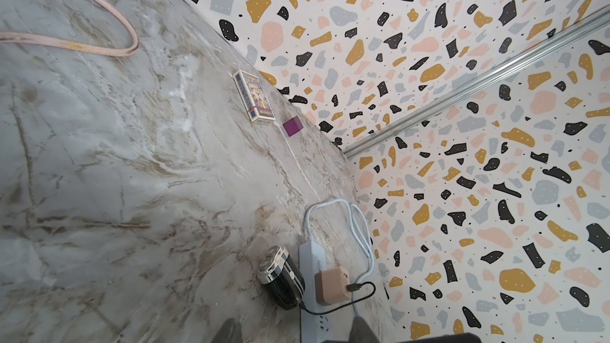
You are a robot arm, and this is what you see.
What's the grasp width for the black shaver? Give it in cm. Roughly is fine.
Answer: 5
How far away does the black shaver sit from the point where this was shot? Give it in cm. Roughly is fine.
Answer: 32
